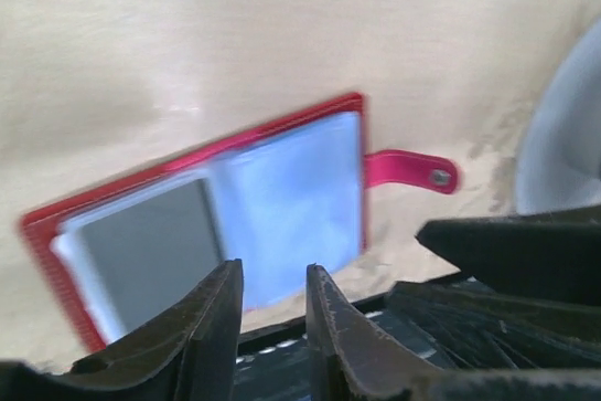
To get my fingers lined up with the red cover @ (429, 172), which way and how far do I move sideways, in cm? Answer in JSON. Positive means right.
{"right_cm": 7.9}

What is the remaining forward travel for the fingers to reach the red cover, in cm? Answer in JSON.
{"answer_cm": 9.8}

